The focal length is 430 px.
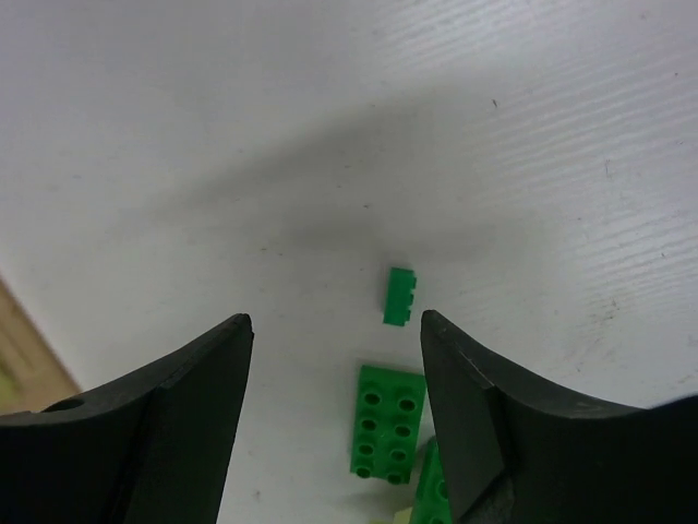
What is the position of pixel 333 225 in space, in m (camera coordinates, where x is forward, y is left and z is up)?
(0.181, 0.008, 0.017)

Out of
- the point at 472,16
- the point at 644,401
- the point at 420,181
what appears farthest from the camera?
the point at 644,401

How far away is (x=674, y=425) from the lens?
3.7 cm

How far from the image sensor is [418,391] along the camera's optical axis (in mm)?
197

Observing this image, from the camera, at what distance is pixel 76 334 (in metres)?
0.23

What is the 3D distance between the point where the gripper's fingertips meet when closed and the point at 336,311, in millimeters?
49

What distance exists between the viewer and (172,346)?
223 millimetres

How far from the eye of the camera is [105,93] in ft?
0.58

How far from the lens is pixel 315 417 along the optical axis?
226 millimetres

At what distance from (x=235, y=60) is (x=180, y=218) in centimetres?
7.2

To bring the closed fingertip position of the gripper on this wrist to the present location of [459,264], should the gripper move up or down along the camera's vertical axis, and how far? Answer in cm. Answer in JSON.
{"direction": "up", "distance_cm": 1.9}

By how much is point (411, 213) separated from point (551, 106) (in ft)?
0.20

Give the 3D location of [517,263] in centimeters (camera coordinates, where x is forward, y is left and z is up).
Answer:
(17.4, -6.7, 0.1)

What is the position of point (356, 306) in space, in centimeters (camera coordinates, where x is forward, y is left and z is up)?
(19.5, -0.2, -1.8)

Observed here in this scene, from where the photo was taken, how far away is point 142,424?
0.07 meters

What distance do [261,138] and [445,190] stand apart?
76 mm

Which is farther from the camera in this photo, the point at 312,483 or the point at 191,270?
the point at 312,483

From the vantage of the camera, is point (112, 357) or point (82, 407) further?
point (112, 357)

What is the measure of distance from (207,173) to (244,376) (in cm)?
9.1

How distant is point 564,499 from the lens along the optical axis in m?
0.06

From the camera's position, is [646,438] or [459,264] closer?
[646,438]

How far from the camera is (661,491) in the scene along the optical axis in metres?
0.04

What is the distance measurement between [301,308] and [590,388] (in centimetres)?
13.5

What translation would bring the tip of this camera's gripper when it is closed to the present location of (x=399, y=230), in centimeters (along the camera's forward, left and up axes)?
(2.8, -2.5, 3.3)

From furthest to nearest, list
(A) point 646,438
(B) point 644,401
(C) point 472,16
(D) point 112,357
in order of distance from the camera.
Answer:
(D) point 112,357
(B) point 644,401
(C) point 472,16
(A) point 646,438

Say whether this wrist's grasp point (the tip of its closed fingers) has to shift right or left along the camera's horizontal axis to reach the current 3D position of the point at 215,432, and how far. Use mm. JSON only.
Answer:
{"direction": "left", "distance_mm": 29}

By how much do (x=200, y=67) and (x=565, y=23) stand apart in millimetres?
131
